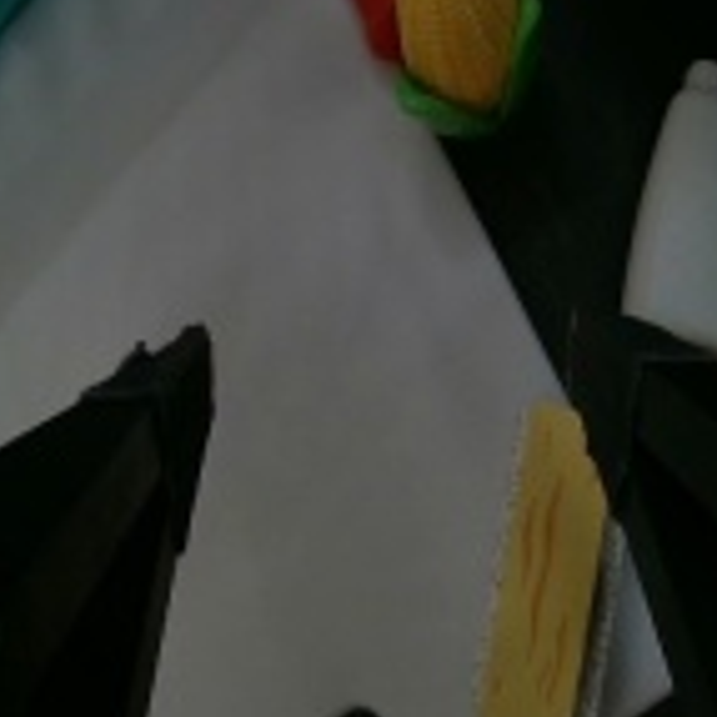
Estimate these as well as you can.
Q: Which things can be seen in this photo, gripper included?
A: Black gripper fingers, pale cloth, yellow strip with orange streaks, toy-like corn with green edges, something red, white bottle-like object
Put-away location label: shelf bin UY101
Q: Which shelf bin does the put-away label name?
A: The put-away label names shelf bin UY101.
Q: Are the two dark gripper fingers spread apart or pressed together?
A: Spread apart
Q: How far off is the point at [188, 298] from whoever took this picture, in inches? Just the number.
A: 12.7
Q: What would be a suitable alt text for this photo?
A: A dim view between two black gripper fingers over a pale cloth, with a few colourful toy-like items around the edges.
